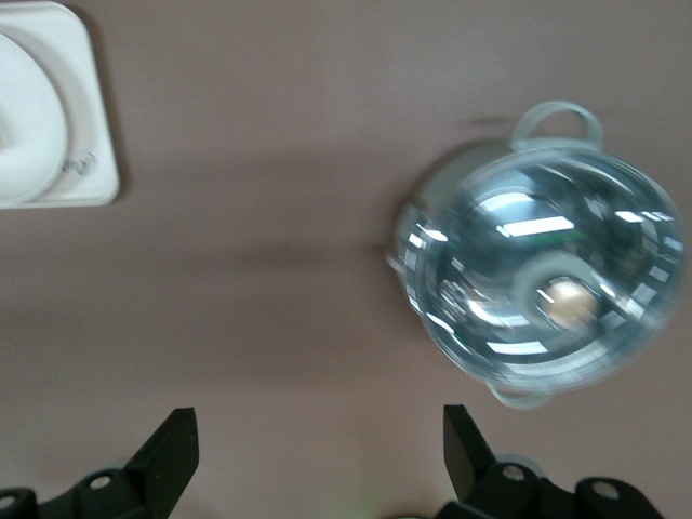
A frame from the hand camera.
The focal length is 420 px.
Question: Which is farther from the spot the photo was taken from, the spot at 75,227 or the spot at 547,371?
Answer: The spot at 75,227.

Question: At what distance from the camera does the spot at 547,378 appear?
Answer: Approx. 17 inches.

Question: Which is nearest the camera out of the spot at 201,249 and the spot at 621,20?
Answer: The spot at 621,20.

Question: how far away is the spot at 220,428 from the camera in this shot
Answer: Approx. 26 inches.

Question: how about the spot at 356,435, is it farther than 58 inches from the camera
(Y/N)
Answer: N.

Question: Distance from the spot at 75,227 to the spot at 201,249?
Answer: Approx. 7 inches.

